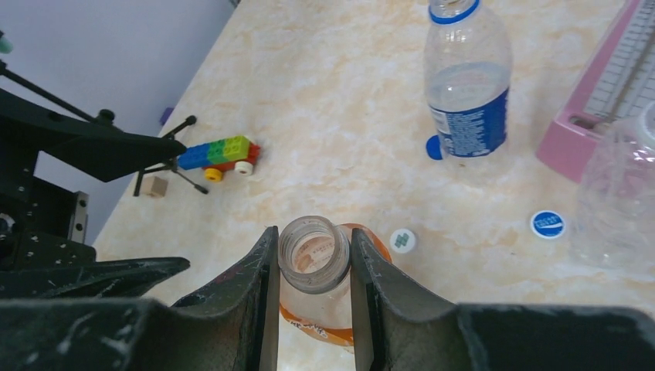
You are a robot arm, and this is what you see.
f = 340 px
Let's figure out how wide the small white round plastic cap at pixel x=403, y=237 is. Measure in metres. Number only.
0.030
Looking at this photo, what's the depth of the small white round plastic cap at pixel x=403, y=237? Measure in metres. Number only.
0.387
